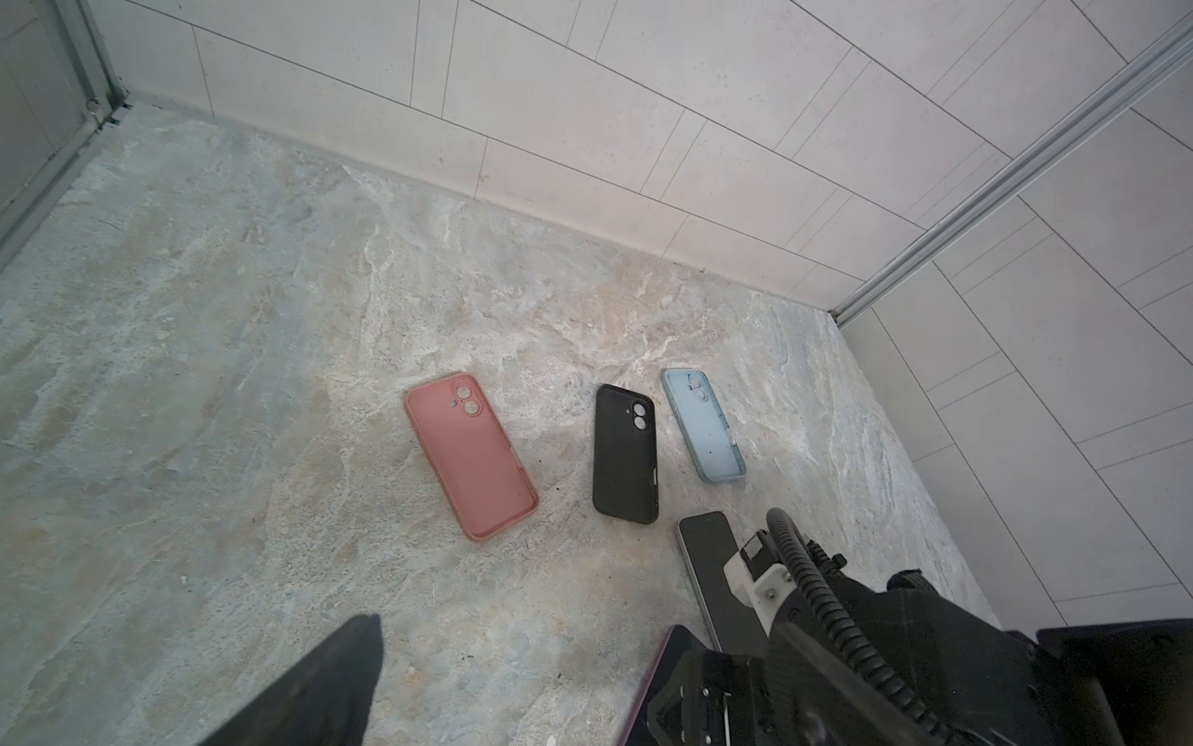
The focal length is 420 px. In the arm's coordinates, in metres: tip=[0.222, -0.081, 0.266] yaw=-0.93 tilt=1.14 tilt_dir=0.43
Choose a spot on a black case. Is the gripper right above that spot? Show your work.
Black case: at (625, 455)
Spot straight below the gripper: (418, 697)
Gap right in the picture ≈ 0.178 m
Gap up in the picture ≈ 0.208 m
Picture right, in the arm's axes = (cos(yaw), sin(yaw)) = (cos(-0.93), sin(-0.93)) = (0.598, -0.802)
Picture up, in the arm's axes = (-sin(yaw), cos(yaw)) = (0.802, 0.598)
Move = gap right × picture right + gap up × picture up = 0.178 × (0.598, -0.802) + 0.208 × (0.802, 0.598) = (0.273, -0.018) m
Target = tip + move = (0.222, -0.081) + (0.273, -0.018) = (0.495, -0.099) m
Distance to move = √(0.273² + (-0.018)²) = 0.274 m
Lined up (within 0.02 m)? 0.274 ≥ 0.02, so no
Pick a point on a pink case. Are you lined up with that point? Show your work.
Pink case: at (471, 455)
Spot straight below the gripper: (418, 697)
Gap right in the picture ≈ 0.012 m
Gap up in the picture ≈ 0.177 m
Picture right, in the arm's axes = (cos(yaw), sin(yaw)) = (cos(-0.93), sin(-0.93)) = (0.598, -0.802)
Picture up, in the arm's axes = (-sin(yaw), cos(yaw)) = (0.802, 0.598)
Move = gap right × picture right + gap up × picture up = 0.012 × (0.598, -0.802) + 0.177 × (0.802, 0.598) = (0.149, 0.096) m
Target = tip + move = (0.222, -0.081) + (0.149, 0.096) = (0.371, 0.015) m
Distance to move = √(0.149² + 0.096²) = 0.177 m
Lined up (within 0.02 m)? 0.177 ≥ 0.02, so no
